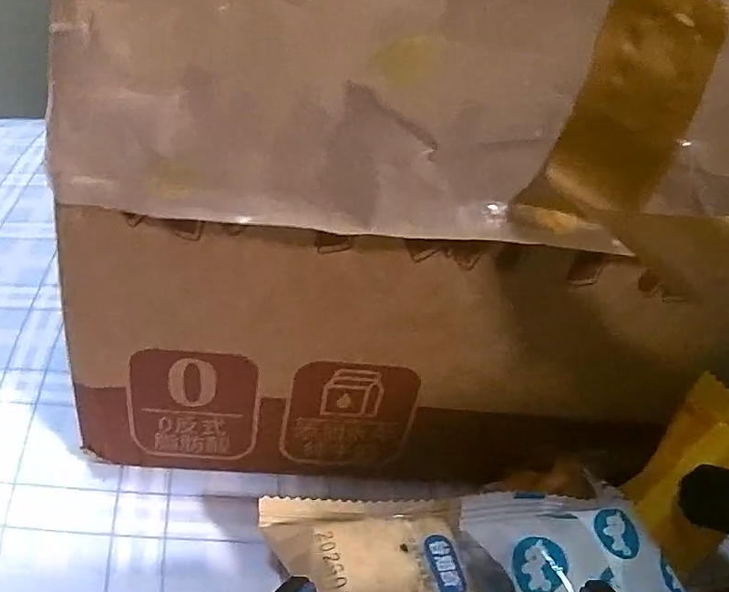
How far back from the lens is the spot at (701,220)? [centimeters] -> 13.1
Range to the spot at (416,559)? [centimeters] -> 16.4
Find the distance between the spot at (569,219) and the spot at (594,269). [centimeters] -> 2.1
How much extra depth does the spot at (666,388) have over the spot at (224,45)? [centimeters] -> 7.3
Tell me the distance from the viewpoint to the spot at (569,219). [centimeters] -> 15.5
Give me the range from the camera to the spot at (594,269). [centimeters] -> 16.8
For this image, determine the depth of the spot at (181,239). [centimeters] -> 15.3
